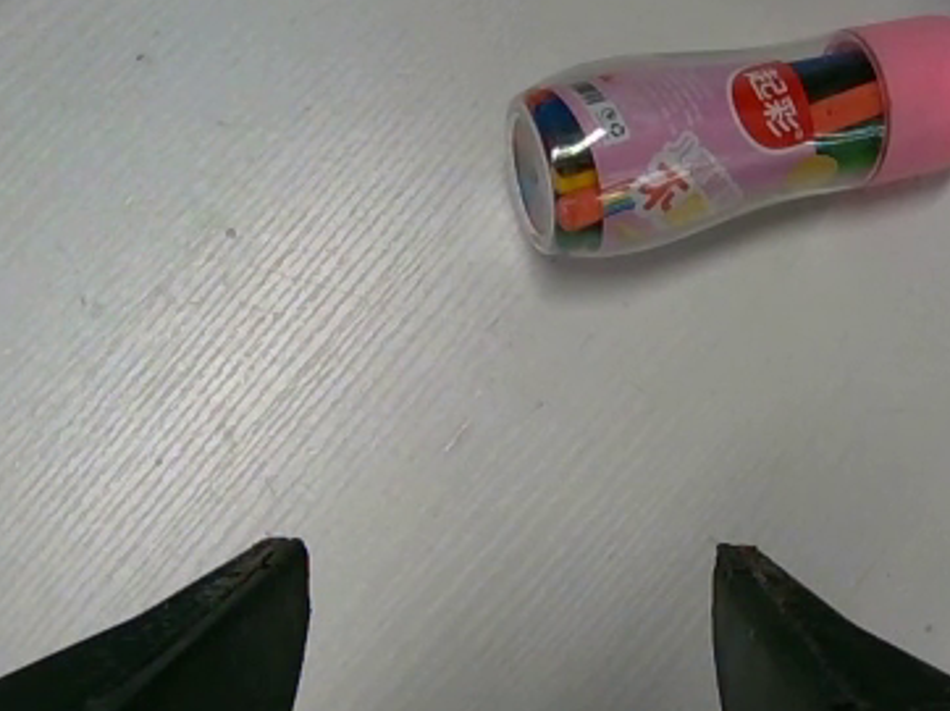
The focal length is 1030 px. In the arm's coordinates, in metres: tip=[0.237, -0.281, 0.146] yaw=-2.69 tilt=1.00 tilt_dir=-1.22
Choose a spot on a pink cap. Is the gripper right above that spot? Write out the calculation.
Pink cap: at (925, 59)
Where the gripper would land: (445, 565)
Offset right in the picture ≈ 0.120 m
Offset up in the picture ≈ 0.132 m
Picture right, in the arm's axes = (cos(yaw), sin(yaw)) = (cos(-2.69), sin(-2.69)) = (-0.900, -0.436)
Picture up, in the arm's axes = (-sin(yaw), cos(yaw)) = (0.436, -0.900)
Move = offset right × picture right + offset up × picture up = 0.120 × (-0.900, -0.436) + 0.132 × (0.436, -0.900) = (-0.050, -0.171) m
Target = tip + move = (0.237, -0.281) + (-0.050, -0.171) = (0.187, -0.452) m
Distance to move = √((-0.050)² + (-0.171)²) = 0.178 m
Lined up (within 0.02 m)? 0.178 ≥ 0.02, so no
